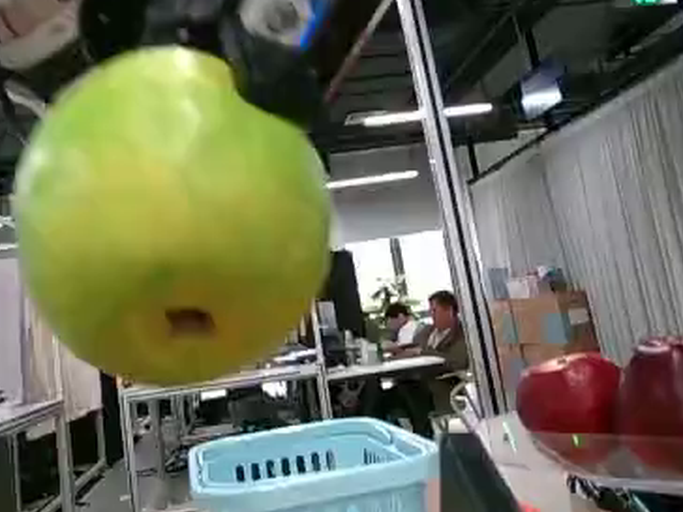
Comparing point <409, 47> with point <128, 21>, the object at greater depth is point <409, 47>.
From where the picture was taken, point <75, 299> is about 20.7 centimetres away.
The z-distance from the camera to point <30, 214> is 21.0 centimetres.
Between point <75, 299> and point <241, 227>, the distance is 5.2 centimetres.
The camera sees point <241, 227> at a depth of 20.7 centimetres.
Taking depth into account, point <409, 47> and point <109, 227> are 127.9 centimetres apart.
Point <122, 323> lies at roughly 21.0 centimetres from the camera.
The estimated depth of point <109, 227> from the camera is 19.9 centimetres.
